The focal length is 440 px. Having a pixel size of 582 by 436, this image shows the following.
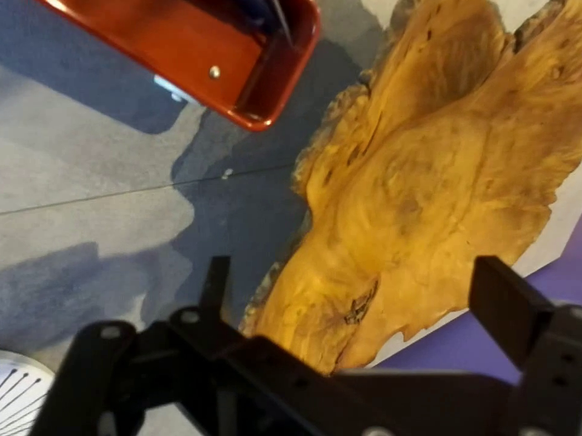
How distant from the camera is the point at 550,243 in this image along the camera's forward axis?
602mm

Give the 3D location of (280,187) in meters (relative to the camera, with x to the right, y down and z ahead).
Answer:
(-0.006, -0.016, 0.238)

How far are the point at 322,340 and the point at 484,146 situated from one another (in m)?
0.189

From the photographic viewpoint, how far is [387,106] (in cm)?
22.2

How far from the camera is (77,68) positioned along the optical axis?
5.85 inches

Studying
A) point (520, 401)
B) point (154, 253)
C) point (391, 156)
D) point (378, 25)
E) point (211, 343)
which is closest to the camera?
point (520, 401)

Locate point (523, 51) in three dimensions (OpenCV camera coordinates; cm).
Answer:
(13.6, -9.8, 26.9)

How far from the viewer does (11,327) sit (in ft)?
0.569

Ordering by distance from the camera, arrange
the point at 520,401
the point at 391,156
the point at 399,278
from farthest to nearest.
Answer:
the point at 399,278 → the point at 391,156 → the point at 520,401

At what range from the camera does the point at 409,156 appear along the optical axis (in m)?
0.283

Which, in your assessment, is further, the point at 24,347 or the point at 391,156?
the point at 391,156

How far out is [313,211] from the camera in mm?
180

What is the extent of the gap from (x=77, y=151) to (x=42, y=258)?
0.045m

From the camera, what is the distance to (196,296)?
232 millimetres

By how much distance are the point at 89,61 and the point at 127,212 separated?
0.062 meters

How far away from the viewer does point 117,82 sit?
0.159m

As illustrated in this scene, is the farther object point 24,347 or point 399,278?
point 399,278

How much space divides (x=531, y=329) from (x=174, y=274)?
6.01 inches

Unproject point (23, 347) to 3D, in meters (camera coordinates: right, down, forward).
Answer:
(-0.112, 0.054, 0.181)

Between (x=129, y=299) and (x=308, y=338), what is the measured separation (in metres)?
0.098

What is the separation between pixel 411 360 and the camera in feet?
1.472

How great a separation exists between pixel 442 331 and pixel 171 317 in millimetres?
436

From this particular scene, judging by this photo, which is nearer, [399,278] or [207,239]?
[207,239]
